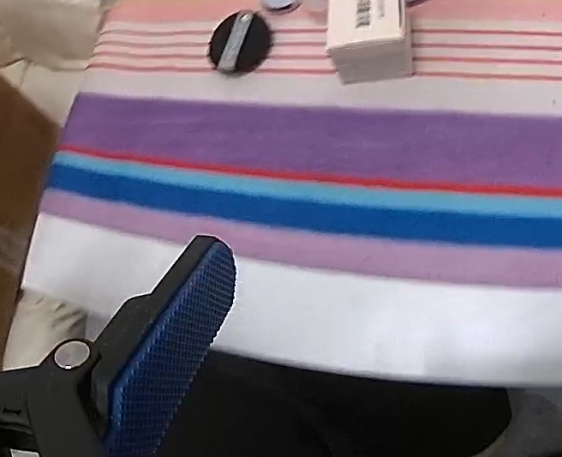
Please report the distance between the lens and the surface at <512, 279>. (Unit: cm) Round it.
27 centimetres.
Which is closest to the camera between the surface at <349, 303> and the surface at <292, 6>?
The surface at <349, 303>.
Work out how far the surface at <165, 205> is from the camera's viewpoint. (Unit: cm) Round it.
38 centimetres.
Of the surface at <39, 82> and the surface at <277, 242>, which is a longer way from the camera?
The surface at <39, 82>.
